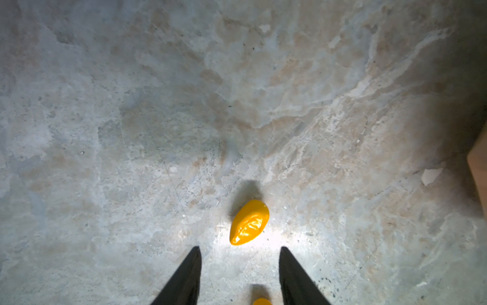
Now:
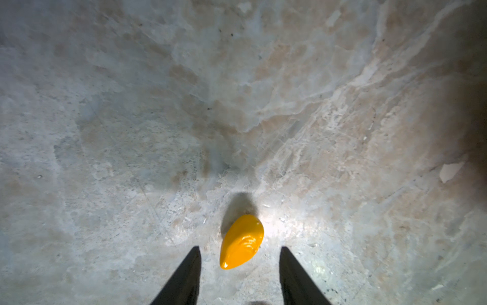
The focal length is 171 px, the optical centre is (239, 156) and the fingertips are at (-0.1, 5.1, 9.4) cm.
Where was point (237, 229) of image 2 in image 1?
[246, 211]
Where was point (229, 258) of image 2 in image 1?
[238, 234]
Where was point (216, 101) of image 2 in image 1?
[236, 100]
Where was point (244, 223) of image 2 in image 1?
[252, 206]
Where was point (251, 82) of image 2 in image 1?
[266, 87]
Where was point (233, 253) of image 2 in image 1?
[242, 229]
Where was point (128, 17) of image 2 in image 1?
[173, 29]
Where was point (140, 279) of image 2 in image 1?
[155, 253]
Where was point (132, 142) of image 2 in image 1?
[163, 129]
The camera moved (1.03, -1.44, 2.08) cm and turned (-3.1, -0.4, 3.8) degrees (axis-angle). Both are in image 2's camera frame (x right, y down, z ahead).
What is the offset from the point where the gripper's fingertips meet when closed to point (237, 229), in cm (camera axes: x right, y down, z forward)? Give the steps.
Same point in image 1: (246, 211)
Lens distortion: small
With the camera's turn undone = (246, 211) rotated by (3.1, 0.4, -3.8) degrees = (250, 200)
Shift in y = 200 - 229 = -29 px
Pixels from centre = 200 - 156 = 44 px
Depth = (focal length × move down - pixels from centre × move ahead) / shift = (171 × (-1.44) - 44 × 2.08) / (-29) = (-246.24 - 91.52) / (-29) = -337.76 / (-29) = 11.6 cm
Right of the camera ≈ -0.2 cm
Down from the camera ≈ 4.7 cm
Offset = (right, down, depth) - fingertips = (-0.2, 4.7, 11.6) - (-0.1, 5.1, 9.4) = (-0.1, -0.4, 2.2) cm
Between the fingers? no
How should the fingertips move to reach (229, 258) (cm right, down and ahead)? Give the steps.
Same point in image 1: (238, 234)
Lens distortion: small
With the camera's turn undone = (238, 234) rotated by (3.1, 0.4, -3.8) degrees = (244, 223)
Shift in y = 223 - 258 = -35 px
Pixels from centre = 223 - 156 = 67 px
Depth = (focal length × move down - pixels from centre × move ahead) / shift = (171 × (-1.44) - 67 × 2.08) / (-35) = (-246.24 - 139.36) / (-35) = -385.6 / (-35) = 11.0 cm
Right of the camera ≈ -0.7 cm
Down from the camera ≈ 6.1 cm
Offset = (right, down, depth) - fingertips = (-0.7, 6.1, 11.0) - (-0.1, 5.1, 9.4) = (-0.6, 1.0, 1.6) cm
Between the fingers? maybe
